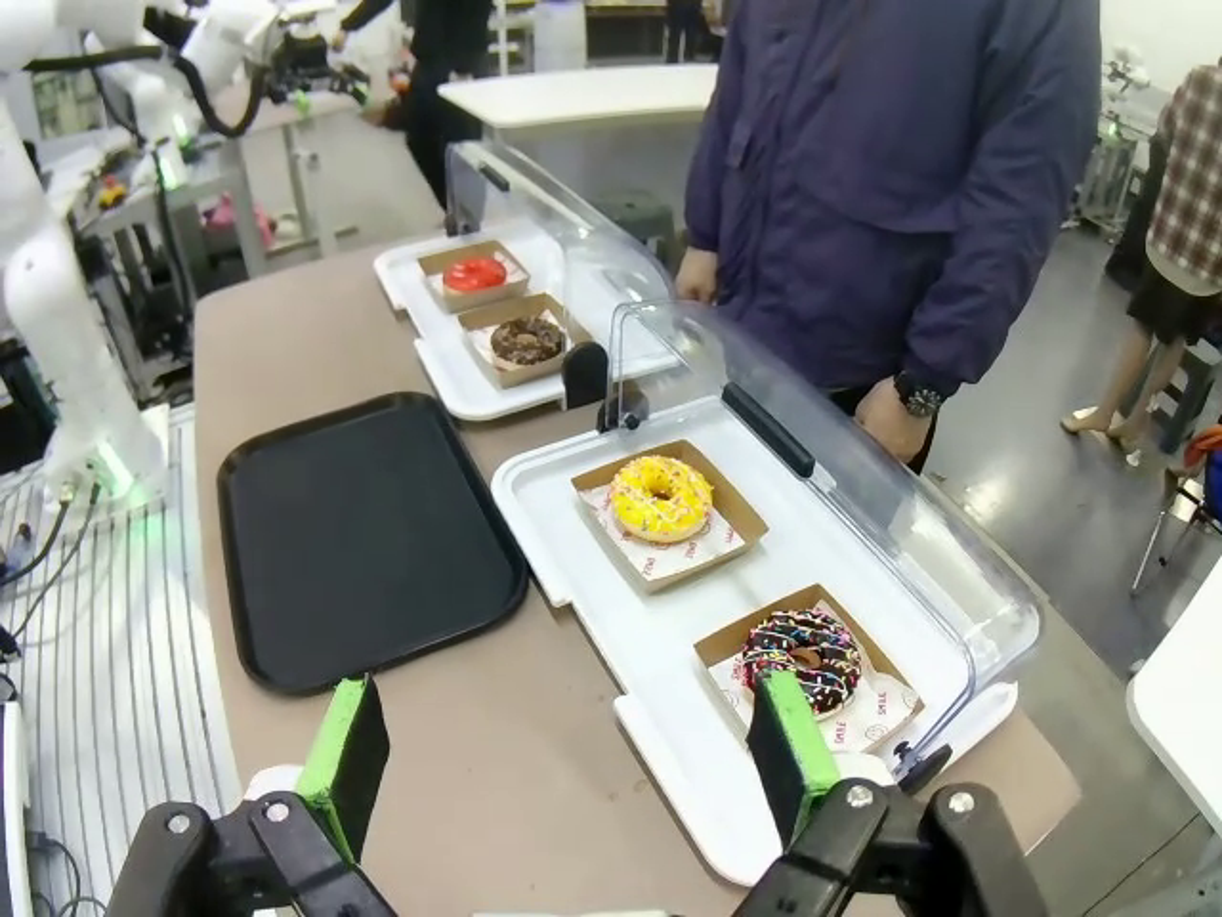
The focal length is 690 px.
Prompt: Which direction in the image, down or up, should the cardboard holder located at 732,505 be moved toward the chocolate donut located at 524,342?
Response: up

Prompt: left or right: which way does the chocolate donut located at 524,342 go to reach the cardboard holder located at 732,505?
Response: right

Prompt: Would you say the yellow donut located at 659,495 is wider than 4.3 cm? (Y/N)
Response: Y

